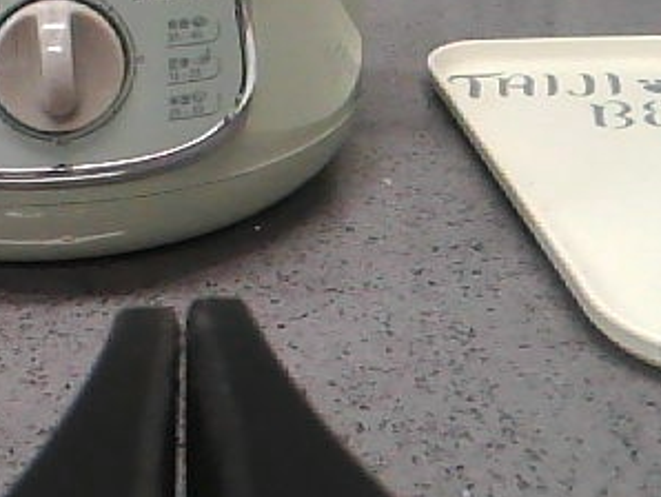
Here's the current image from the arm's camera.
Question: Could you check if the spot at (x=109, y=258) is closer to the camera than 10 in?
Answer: nope

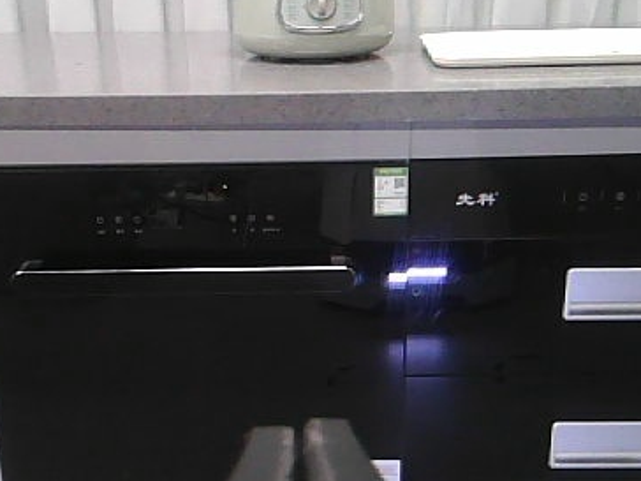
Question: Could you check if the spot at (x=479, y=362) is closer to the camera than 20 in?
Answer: nope

